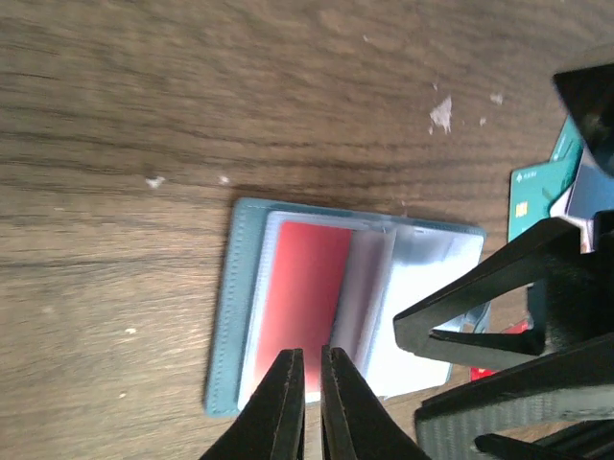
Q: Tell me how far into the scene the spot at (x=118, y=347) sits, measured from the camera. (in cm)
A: about 15.4 cm
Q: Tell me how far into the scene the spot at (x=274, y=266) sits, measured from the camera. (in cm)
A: about 17.1 cm
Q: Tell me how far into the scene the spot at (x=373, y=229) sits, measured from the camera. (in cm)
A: about 18.9 cm
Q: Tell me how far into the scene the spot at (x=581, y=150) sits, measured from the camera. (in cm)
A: about 26.0 cm
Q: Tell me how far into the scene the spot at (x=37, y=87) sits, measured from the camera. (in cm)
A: about 12.4 cm
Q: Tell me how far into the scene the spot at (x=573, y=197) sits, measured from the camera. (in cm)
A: about 26.1 cm
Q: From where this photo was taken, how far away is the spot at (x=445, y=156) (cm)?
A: about 20.8 cm
